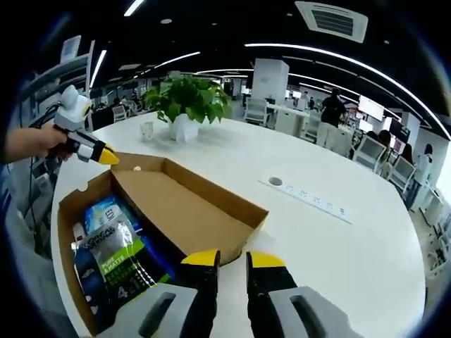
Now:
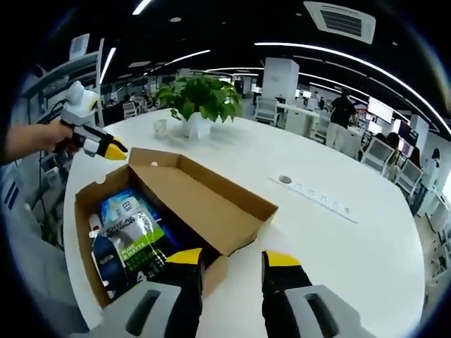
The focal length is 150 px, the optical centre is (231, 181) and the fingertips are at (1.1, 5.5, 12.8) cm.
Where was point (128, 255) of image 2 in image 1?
[108, 269]
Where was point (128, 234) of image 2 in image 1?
[109, 245]
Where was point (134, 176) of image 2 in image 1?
[115, 182]
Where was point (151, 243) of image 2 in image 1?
[131, 256]
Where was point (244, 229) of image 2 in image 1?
[232, 237]
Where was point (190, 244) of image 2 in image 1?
[170, 257]
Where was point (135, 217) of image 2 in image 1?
[115, 227]
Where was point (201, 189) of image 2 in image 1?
[187, 195]
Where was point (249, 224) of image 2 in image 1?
[237, 232]
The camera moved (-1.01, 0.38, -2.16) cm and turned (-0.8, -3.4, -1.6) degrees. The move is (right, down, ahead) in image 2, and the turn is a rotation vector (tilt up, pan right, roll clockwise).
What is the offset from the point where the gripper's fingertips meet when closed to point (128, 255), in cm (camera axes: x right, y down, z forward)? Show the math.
In image 1: (108, 269)
Lens distortion: too large to triangulate
Estimated depth ≈ 13.8 cm
Right of the camera ≈ -13.0 cm
Down from the camera ≈ 9.4 cm
From the fingertips = (right, down, depth) - fingertips = (-13.0, 9.4, 13.8) - (1.1, 5.5, 12.8) = (-14.1, 3.9, 1.0) cm
Between the fingers? no
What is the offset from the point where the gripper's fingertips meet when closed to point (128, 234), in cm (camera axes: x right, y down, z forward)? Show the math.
In image 1: (109, 245)
Lens distortion: too large to triangulate
Estimated depth ≈ 16.4 cm
Right of the camera ≈ -14.5 cm
Down from the camera ≈ 7.5 cm
From the fingertips = (right, down, depth) - fingertips = (-14.5, 7.5, 16.4) - (1.1, 5.5, 12.8) = (-15.6, 2.0, 3.6) cm
Between the fingers? no
